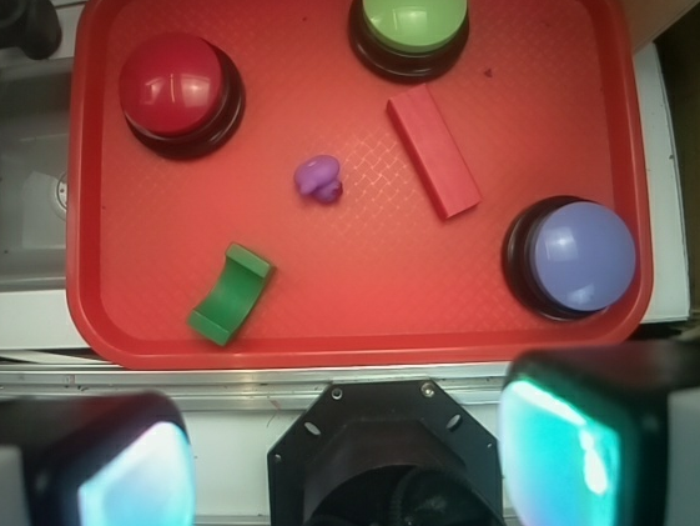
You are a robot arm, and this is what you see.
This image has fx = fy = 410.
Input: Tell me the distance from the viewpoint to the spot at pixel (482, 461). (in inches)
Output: 10.3 inches.
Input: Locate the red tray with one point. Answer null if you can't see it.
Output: (342, 327)
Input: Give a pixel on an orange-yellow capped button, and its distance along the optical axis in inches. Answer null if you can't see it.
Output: null
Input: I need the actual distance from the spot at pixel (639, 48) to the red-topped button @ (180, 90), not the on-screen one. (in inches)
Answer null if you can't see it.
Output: 13.3 inches.
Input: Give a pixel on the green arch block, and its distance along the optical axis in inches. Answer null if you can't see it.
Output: (231, 292), 10.5 inches
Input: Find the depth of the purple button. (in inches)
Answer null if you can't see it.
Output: 10.3 inches.
